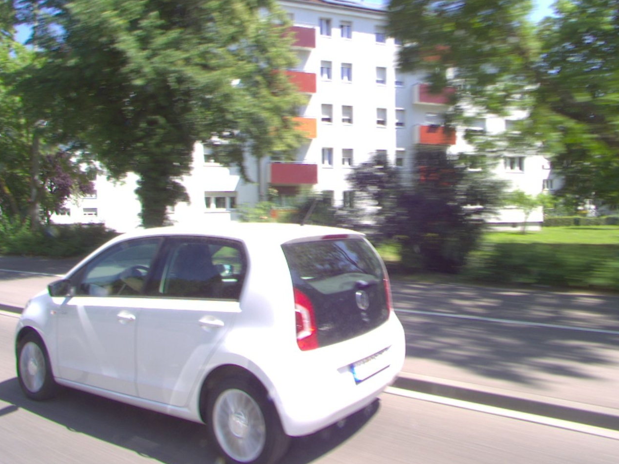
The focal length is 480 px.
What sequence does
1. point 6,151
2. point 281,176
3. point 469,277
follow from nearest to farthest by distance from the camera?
point 469,277 < point 6,151 < point 281,176

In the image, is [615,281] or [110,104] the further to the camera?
[110,104]

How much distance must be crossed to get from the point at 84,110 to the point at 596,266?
14081 millimetres

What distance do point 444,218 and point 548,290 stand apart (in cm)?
326

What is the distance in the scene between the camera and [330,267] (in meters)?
2.73

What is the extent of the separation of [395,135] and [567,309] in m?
26.5

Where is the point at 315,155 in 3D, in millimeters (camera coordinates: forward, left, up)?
(30487, -378, 4658)

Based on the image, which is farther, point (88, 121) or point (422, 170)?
point (88, 121)

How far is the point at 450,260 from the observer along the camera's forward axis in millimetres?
11530

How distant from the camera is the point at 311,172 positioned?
96.9 ft

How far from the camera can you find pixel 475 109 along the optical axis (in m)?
10.6

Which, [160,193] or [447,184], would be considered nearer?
[447,184]

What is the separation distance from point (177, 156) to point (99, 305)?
1146 centimetres

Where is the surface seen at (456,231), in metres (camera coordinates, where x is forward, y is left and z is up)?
(11.14, -3.48, 0.01)

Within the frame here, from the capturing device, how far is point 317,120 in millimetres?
29548

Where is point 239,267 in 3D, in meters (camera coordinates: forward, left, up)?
(3.39, 0.48, -0.23)

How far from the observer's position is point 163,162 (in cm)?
1534

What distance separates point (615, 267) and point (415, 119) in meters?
26.1

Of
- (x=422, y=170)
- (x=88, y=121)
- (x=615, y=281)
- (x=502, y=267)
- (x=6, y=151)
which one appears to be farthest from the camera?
(x=6, y=151)

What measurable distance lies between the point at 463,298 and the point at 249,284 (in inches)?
210

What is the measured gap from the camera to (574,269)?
7958mm

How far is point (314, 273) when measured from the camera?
2.74 metres

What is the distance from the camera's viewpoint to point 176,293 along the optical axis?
11.7 feet
